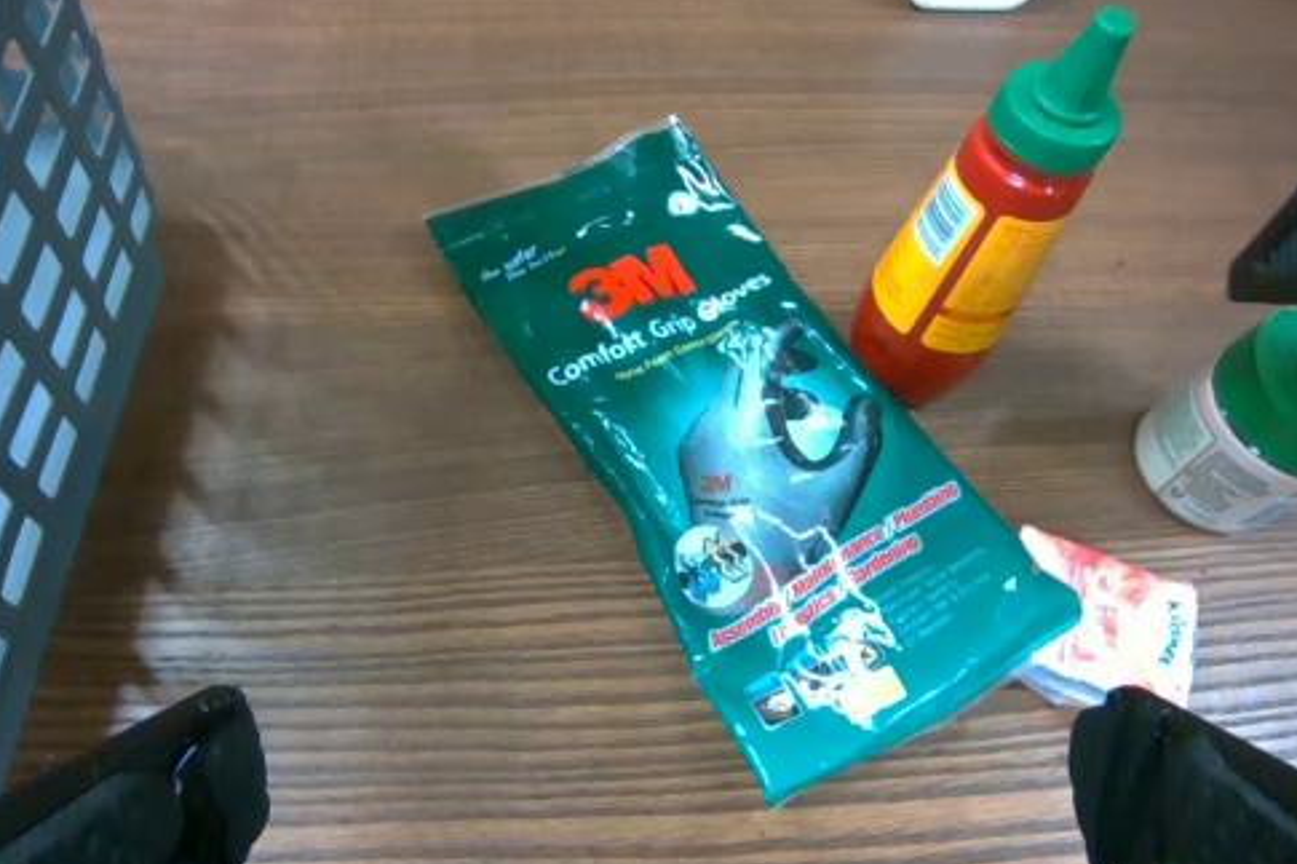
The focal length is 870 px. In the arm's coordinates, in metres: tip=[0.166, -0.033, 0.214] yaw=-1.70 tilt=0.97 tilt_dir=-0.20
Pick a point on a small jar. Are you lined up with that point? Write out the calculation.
Small jar: pixel (1295, 413)
Going straight down, the gripper lands at: (599, 852)
Error right in the image ≈ 0.245 m
Error up in the image ≈ 0.145 m
Image right, in the arm's axes = (cos(yaw), sin(yaw)) = (cos(-1.70), sin(-1.70)) = (-0.129, -0.992)
Image up, in the arm's axes = (-sin(yaw), cos(yaw)) = (0.992, -0.129)
Move = error right × image right + error up × image up = 0.245 × (-0.129, -0.992) + 0.145 × (0.992, -0.129) = (0.112, -0.262) m
Goal = tip + move = (0.166, -0.033) + (0.112, -0.262) = (0.278, -0.295) m
Distance to move = √(0.112² + (-0.262)²) = 0.285 m
Lined up (within 0.02 m)? 0.285 ≥ 0.02, so no
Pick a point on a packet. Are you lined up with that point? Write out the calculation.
Packet: pixel (859, 597)
Going straight down, the gripper lands at: (599, 852)
Error right in the image ≈ 0.090 m
Error up in the image ≈ 0.084 m
Image right, in the arm's axes = (cos(yaw), sin(yaw)) = (cos(-1.70), sin(-1.70)) = (-0.129, -0.992)
Image up, in the arm's axes = (-sin(yaw), cos(yaw)) = (0.992, -0.129)
Move = error right × image right + error up × image up = 0.090 × (-0.129, -0.992) + 0.084 × (0.992, -0.129) = (0.072, -0.100) m
Goal = tip + move = (0.166, -0.033) + (0.072, -0.100) = (0.238, -0.133) m
Distance to move = √(0.072² + (-0.100)²) = 0.123 m
Lined up (within 0.02 m)? 0.123 ≥ 0.02, so no
